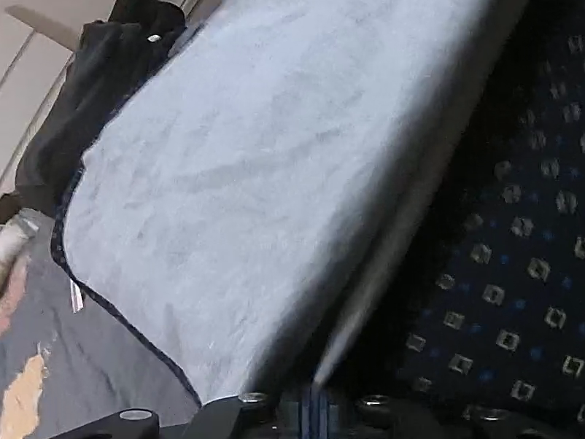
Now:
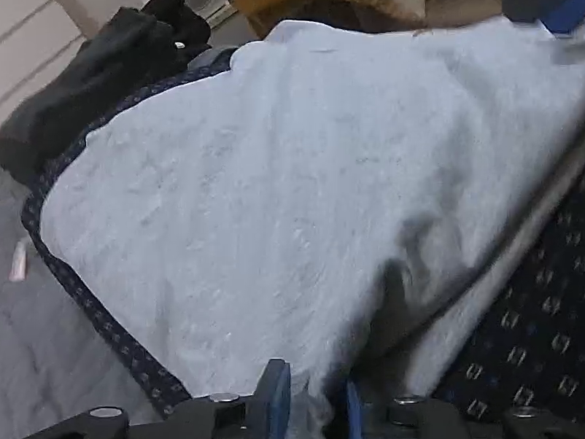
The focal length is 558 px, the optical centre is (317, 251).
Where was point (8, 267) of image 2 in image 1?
[69, 301]
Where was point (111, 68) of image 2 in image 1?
[96, 85]
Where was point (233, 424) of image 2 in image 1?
on the gripper
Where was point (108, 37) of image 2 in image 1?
[84, 56]
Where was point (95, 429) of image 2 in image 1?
on the gripper
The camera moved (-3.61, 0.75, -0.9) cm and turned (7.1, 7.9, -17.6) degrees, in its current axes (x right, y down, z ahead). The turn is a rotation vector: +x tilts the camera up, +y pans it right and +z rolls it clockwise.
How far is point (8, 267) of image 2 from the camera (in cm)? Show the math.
Match in image 1: (69, 301)
Lens distortion: too large to triangulate
Estimated depth ≈ 57.5 cm
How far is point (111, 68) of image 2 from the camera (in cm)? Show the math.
Match in image 1: (96, 85)
Lens distortion: too large to triangulate
Estimated depth ≈ 54.5 cm
